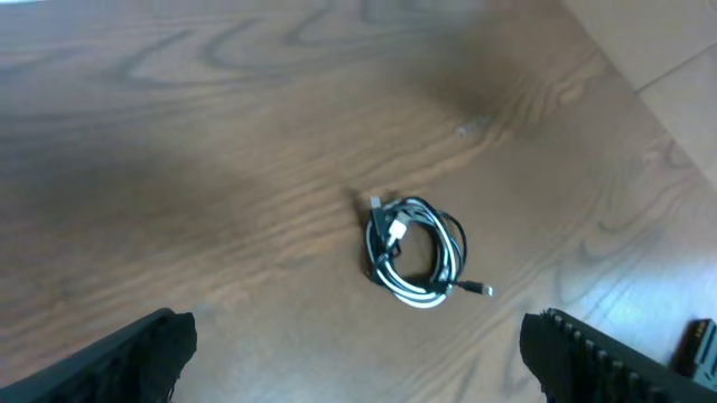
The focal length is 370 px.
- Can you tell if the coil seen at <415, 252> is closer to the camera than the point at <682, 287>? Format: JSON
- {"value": true}
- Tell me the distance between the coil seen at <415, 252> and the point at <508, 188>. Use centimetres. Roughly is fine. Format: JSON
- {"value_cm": 19}
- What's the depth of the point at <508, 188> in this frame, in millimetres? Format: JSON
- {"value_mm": 502}
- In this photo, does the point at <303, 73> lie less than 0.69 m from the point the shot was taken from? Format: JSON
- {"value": true}
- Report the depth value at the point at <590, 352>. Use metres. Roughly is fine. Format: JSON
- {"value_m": 0.07}
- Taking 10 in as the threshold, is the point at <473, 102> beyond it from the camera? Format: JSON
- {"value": true}
